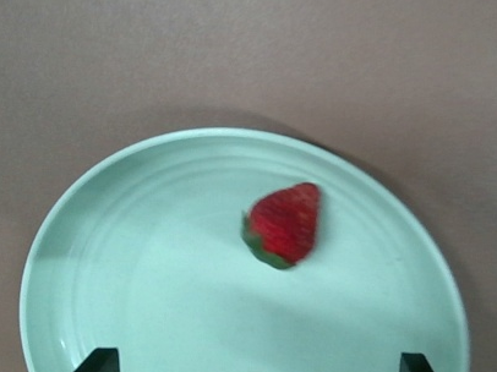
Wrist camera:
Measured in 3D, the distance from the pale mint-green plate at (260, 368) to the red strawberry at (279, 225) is 8.5 centimeters.
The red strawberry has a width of 3.0 centimeters.
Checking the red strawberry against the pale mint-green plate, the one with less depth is the red strawberry.
